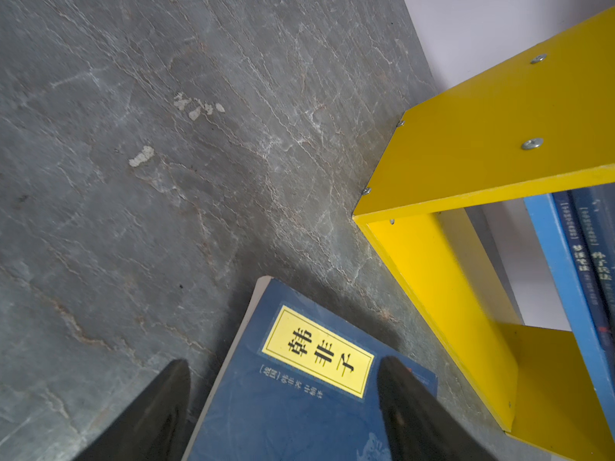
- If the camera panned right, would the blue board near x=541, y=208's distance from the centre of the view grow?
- no
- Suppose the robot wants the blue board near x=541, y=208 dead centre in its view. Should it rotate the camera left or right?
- right
